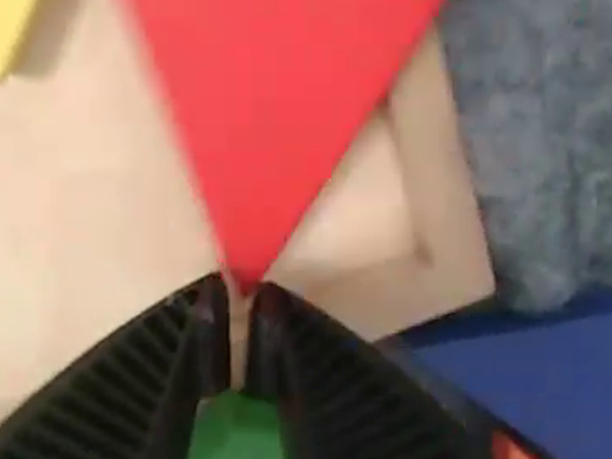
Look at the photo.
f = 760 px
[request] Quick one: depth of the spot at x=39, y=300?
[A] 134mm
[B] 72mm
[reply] [A]
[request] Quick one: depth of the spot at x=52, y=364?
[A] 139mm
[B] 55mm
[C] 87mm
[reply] [A]
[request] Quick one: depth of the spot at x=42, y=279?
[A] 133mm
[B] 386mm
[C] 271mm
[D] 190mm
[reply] [A]
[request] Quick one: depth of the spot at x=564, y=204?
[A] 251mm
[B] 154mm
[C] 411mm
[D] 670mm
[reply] [B]
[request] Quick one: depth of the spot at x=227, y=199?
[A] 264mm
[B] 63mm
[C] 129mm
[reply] [C]
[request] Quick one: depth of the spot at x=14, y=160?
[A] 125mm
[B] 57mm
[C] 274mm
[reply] [A]
